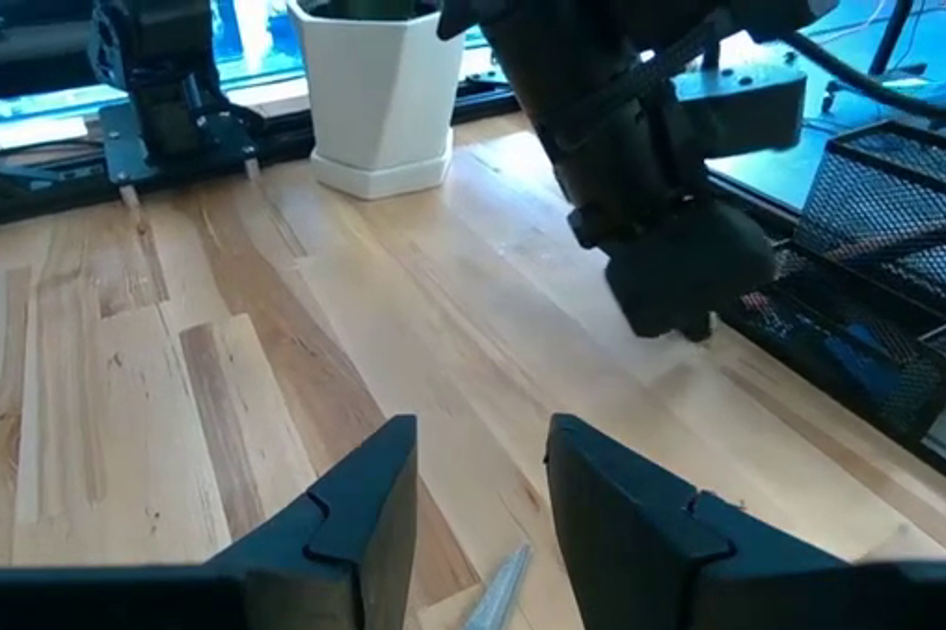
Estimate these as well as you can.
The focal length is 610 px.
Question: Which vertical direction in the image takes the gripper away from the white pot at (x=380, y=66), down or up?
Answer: Down

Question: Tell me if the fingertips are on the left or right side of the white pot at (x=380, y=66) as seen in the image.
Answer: Right

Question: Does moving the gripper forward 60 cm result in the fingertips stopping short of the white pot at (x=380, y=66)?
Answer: No

